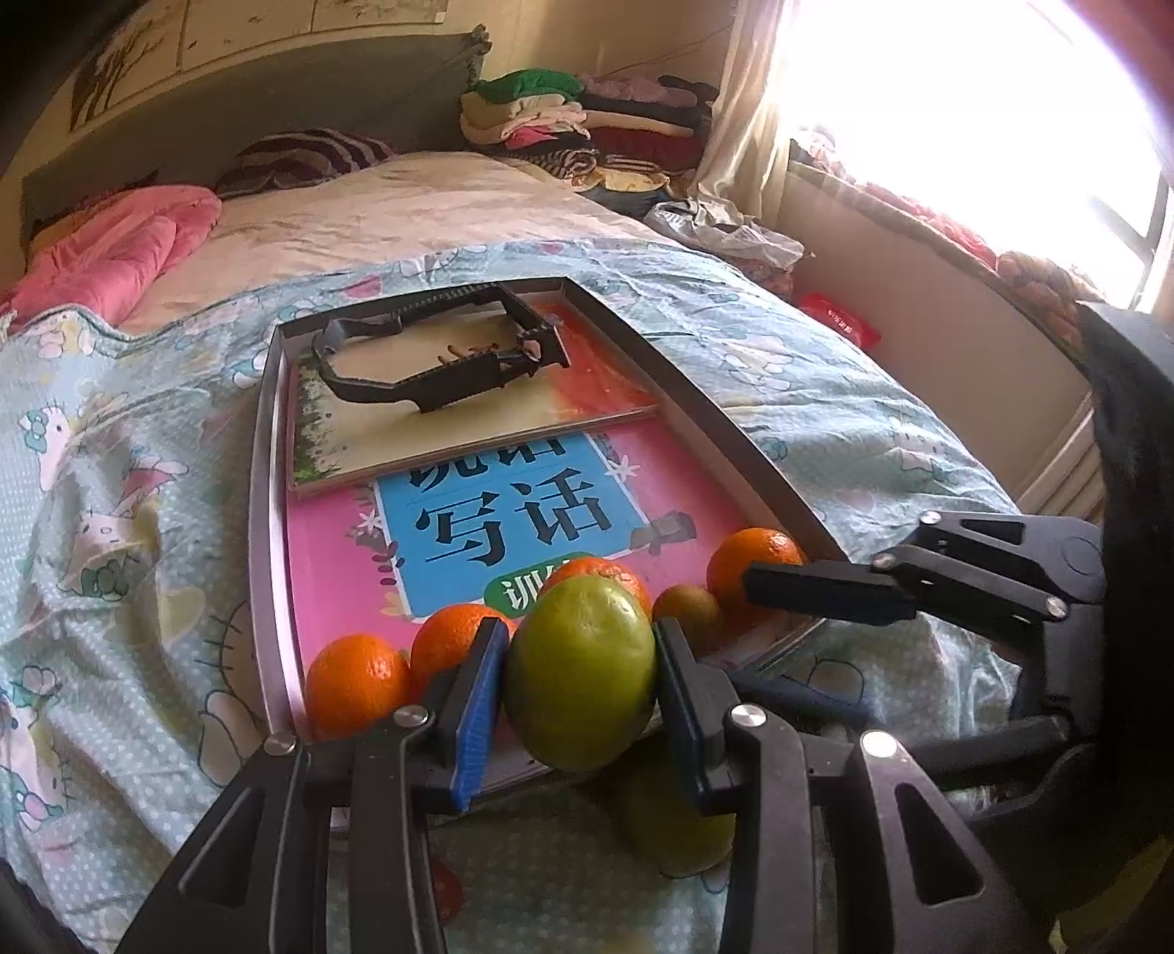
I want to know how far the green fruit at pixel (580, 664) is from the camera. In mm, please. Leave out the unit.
97
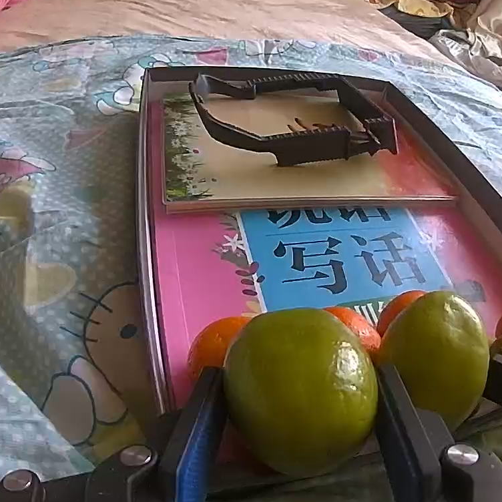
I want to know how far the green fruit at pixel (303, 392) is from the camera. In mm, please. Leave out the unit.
98
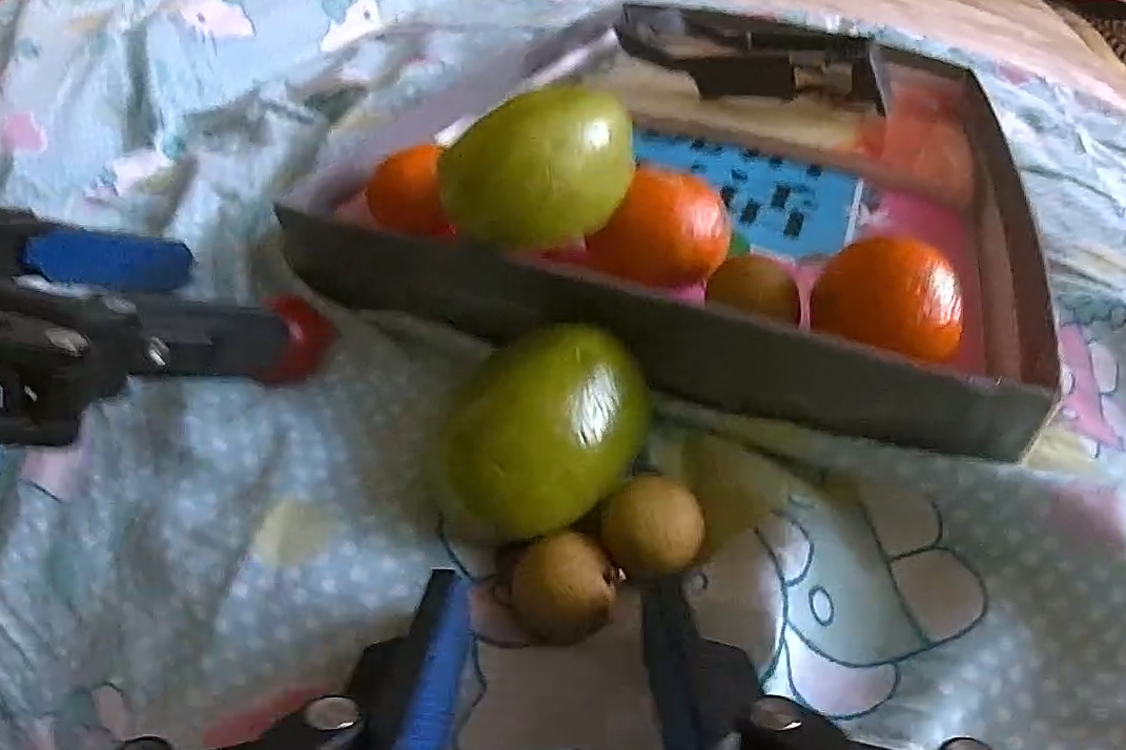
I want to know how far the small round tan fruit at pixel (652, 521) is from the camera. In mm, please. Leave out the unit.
135
